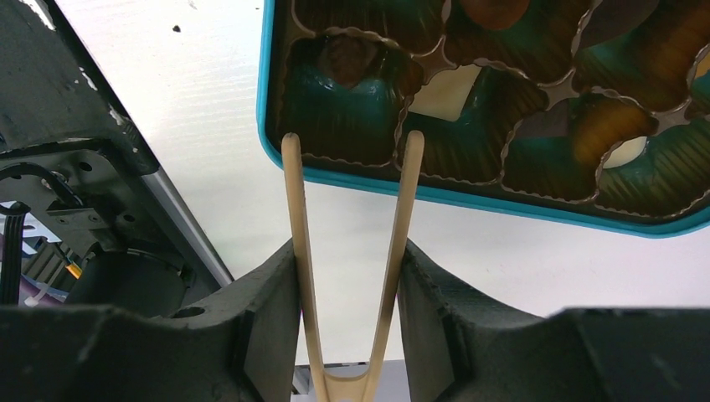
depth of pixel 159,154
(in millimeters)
192
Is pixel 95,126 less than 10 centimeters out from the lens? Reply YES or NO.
NO
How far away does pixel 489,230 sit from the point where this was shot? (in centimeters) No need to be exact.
24
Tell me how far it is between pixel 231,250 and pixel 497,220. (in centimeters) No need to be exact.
18
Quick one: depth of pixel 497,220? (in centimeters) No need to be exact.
23
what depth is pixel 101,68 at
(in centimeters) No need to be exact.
16
